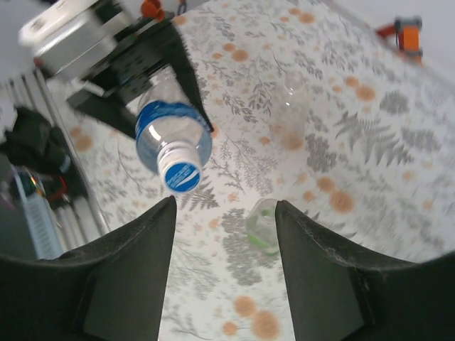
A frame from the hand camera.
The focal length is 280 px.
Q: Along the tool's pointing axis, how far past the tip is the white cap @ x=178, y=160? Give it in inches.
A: 1.7 in
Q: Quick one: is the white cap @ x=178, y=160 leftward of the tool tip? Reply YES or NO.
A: YES
